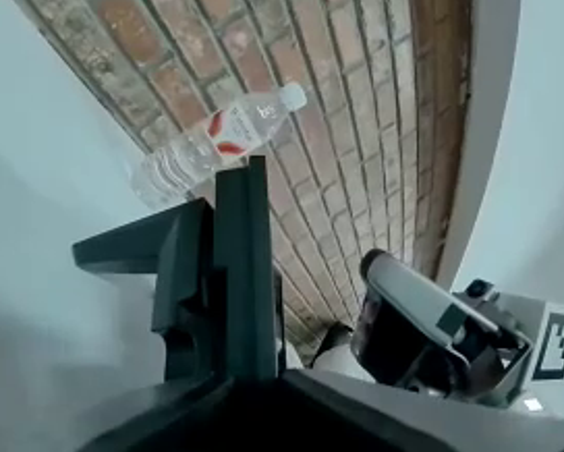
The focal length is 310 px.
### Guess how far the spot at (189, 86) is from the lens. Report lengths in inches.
I'd estimate 16.7 inches.

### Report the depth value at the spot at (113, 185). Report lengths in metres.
Around 0.299 metres.

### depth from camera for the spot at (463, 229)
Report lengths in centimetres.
About 104.7 centimetres from the camera.

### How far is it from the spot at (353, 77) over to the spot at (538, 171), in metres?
Best guess: 0.796 metres.

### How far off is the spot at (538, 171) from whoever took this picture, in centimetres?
The depth is 88.9 centimetres.

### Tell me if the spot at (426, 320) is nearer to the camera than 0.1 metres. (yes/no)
No

